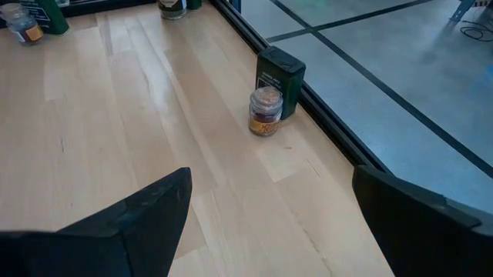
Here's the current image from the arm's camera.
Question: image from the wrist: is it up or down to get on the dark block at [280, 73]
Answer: Up in the wrist-cam view.

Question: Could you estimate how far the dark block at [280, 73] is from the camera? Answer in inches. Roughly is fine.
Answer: 12 inches, roughly.

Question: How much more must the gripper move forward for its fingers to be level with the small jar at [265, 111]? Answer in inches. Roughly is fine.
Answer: It's 8 inches.

